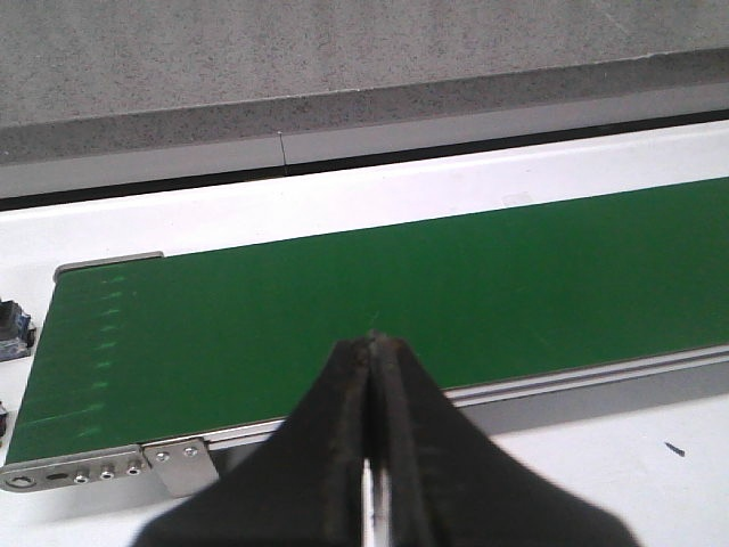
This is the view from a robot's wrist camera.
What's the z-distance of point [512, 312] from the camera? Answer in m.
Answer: ~0.38 meters
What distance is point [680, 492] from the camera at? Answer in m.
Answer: ~0.36 meters
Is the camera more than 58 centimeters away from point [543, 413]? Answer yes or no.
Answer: no
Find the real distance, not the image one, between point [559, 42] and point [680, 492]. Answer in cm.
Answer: ~43 centimeters
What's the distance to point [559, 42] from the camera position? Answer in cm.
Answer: ~59 centimeters
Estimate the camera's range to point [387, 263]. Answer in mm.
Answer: ~411 millimeters
